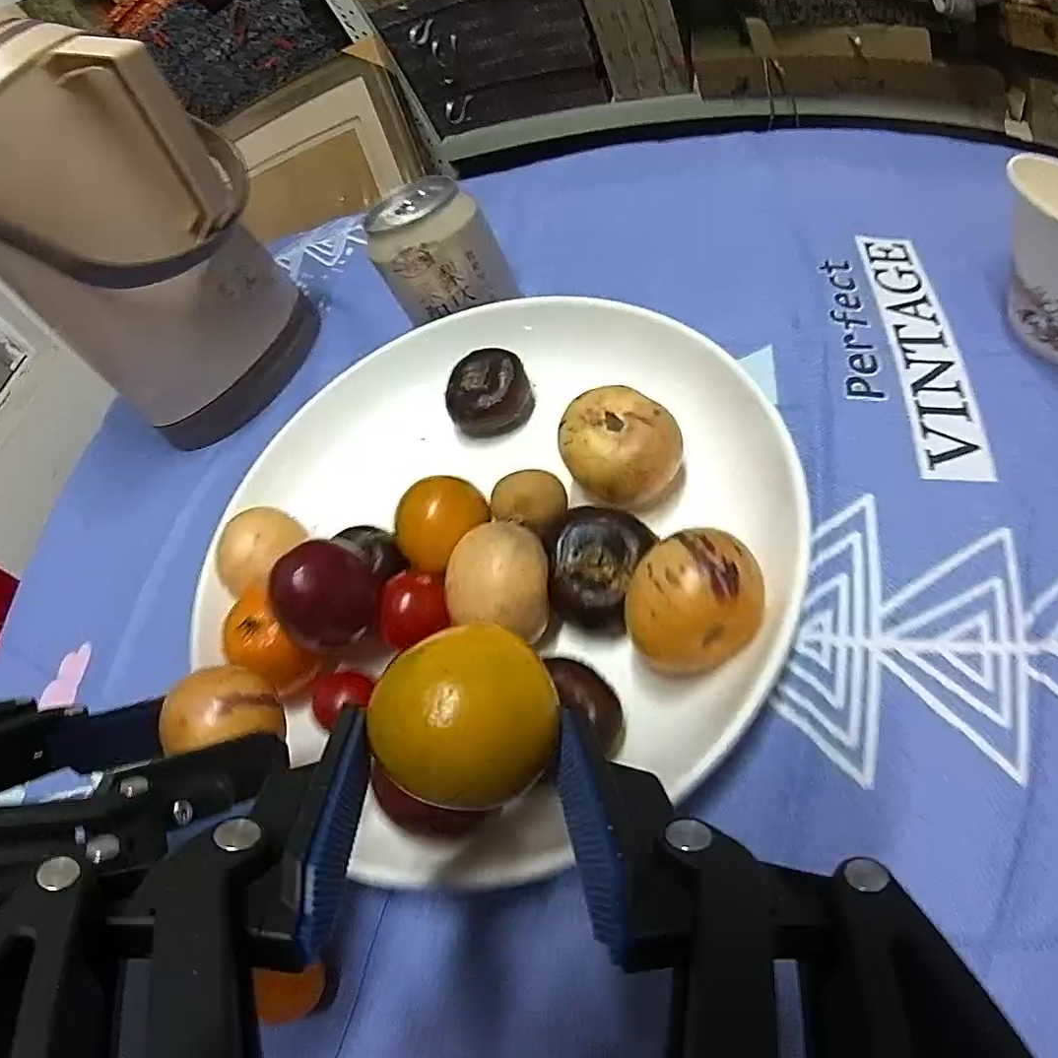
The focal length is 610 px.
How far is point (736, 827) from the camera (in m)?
0.166
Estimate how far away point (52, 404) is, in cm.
111.7
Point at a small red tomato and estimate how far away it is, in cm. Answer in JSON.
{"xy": [340, 686], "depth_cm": 21.5}
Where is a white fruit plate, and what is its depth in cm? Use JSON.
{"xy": [372, 431], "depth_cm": 30.8}
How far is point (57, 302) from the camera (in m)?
0.293
